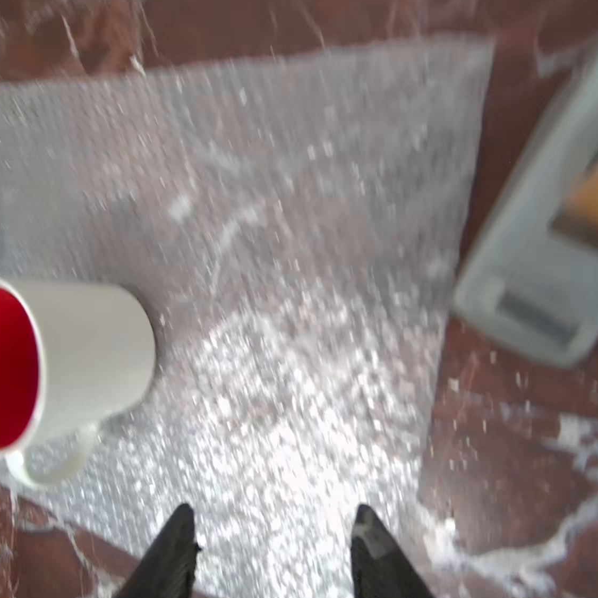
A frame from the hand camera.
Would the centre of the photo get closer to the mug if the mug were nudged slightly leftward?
no
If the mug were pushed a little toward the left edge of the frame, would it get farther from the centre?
yes
